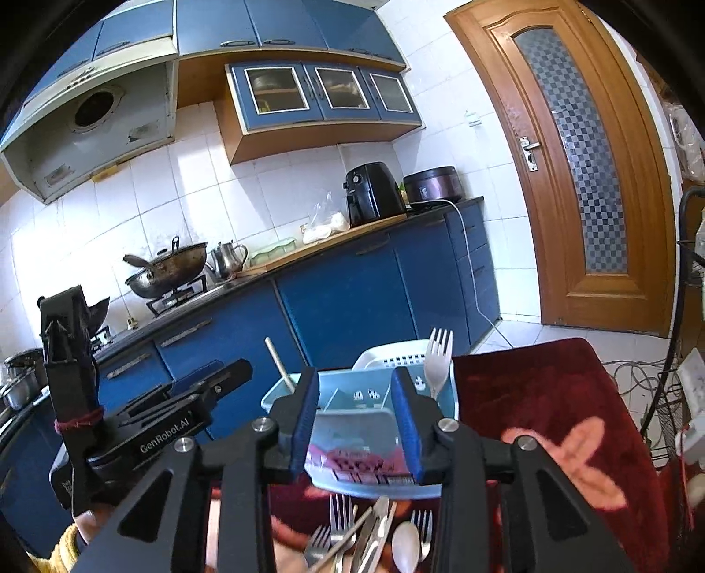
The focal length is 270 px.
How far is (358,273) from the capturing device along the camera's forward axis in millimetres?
908

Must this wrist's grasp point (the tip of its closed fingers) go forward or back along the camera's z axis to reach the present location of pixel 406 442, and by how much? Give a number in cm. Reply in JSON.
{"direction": "back", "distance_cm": 4.5}

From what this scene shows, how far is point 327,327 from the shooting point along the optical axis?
0.854 meters

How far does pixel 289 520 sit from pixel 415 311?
942mm

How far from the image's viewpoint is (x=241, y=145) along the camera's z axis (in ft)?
2.977

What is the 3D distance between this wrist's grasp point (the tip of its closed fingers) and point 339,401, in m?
0.176

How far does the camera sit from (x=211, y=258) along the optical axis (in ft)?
3.442

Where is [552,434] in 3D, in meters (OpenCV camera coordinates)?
(0.237, 0.152, 0.229)

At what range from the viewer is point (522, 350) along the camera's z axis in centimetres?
40.2

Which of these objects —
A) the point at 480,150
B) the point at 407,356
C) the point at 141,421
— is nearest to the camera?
the point at 141,421

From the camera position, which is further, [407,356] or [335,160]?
[335,160]

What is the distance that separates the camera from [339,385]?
11.33 inches

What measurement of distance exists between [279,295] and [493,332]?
130.2 centimetres

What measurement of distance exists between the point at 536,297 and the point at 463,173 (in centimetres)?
84.6

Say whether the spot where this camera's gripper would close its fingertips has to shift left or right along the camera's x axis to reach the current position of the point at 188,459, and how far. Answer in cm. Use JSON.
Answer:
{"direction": "left", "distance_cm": 5.0}

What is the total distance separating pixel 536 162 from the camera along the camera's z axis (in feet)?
3.144

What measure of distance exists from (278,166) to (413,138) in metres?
0.904

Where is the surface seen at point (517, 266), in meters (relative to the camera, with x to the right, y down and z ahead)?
(0.953, -0.232, 1.344)

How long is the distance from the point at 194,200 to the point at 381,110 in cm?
105.3

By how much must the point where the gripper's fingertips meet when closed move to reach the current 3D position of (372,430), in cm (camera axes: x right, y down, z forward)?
(1.5, 6.8, 8.0)

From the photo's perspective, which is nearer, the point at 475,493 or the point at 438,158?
the point at 475,493

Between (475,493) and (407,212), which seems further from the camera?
(407,212)

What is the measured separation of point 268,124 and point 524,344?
5.339ft

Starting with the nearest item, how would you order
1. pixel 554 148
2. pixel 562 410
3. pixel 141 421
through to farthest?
pixel 141 421, pixel 562 410, pixel 554 148

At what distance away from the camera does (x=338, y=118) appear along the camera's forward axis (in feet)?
3.381

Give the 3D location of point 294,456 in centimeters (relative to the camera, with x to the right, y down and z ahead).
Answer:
(-1.8, 4.6, 7.3)

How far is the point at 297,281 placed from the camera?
78.4 cm
